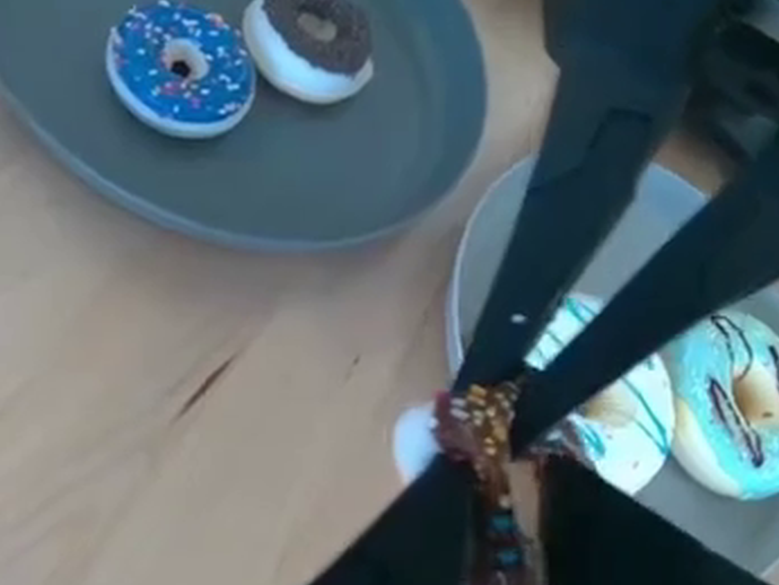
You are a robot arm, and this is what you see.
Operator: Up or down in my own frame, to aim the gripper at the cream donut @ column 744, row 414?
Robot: down
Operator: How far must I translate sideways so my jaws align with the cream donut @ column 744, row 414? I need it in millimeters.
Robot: 122mm to the right
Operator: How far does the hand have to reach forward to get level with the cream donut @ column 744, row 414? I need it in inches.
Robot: ~7.1in
